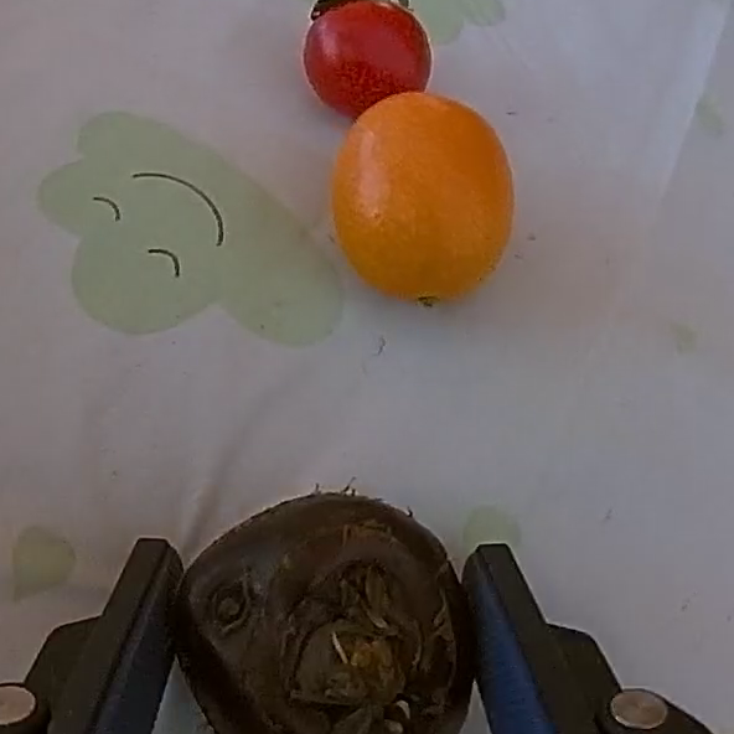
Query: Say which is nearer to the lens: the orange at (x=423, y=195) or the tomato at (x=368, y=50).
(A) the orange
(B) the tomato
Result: A
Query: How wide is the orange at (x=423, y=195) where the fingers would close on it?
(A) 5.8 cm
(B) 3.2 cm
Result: B
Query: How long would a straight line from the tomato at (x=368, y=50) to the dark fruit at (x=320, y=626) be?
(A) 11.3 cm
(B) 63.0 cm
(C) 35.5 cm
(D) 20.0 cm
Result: A
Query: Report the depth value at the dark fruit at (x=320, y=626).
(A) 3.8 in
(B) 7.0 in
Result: A
